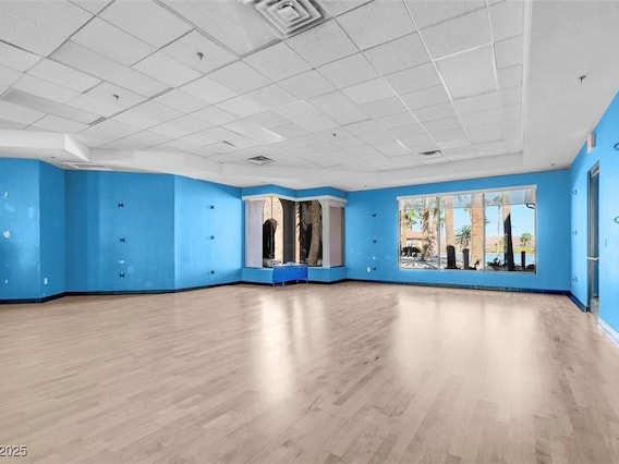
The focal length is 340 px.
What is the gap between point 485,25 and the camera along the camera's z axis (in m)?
3.25

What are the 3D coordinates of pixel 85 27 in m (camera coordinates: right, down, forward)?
(-2.15, -1.97, 3.32)

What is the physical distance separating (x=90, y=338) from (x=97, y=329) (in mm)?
505

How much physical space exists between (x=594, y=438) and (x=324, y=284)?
332 inches

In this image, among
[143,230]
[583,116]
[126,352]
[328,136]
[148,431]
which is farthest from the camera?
[143,230]

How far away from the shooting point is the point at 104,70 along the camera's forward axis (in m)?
4.12

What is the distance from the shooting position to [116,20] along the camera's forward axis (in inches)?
126

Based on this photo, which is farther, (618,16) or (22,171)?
(22,171)

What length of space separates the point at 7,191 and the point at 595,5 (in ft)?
31.7

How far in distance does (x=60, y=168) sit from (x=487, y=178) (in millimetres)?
10594

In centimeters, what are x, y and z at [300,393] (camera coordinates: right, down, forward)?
(-7, 133, 281)

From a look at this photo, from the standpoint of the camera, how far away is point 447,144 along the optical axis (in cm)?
711

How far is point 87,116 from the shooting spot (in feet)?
18.3

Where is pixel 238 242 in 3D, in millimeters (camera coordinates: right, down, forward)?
(-2211, 321, 10663)

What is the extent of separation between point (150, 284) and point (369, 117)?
667 centimetres

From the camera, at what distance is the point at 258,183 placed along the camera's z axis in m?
10.2

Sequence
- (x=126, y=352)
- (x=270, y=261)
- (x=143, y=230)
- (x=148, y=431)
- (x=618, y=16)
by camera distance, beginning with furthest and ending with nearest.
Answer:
1. (x=270, y=261)
2. (x=143, y=230)
3. (x=126, y=352)
4. (x=618, y=16)
5. (x=148, y=431)

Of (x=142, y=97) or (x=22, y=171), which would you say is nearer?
(x=142, y=97)

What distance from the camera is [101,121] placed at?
5824 millimetres

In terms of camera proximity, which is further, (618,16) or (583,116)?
(583,116)

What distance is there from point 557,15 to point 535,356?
3.28 m

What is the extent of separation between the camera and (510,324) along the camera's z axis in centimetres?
518

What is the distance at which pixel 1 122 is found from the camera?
19.2ft
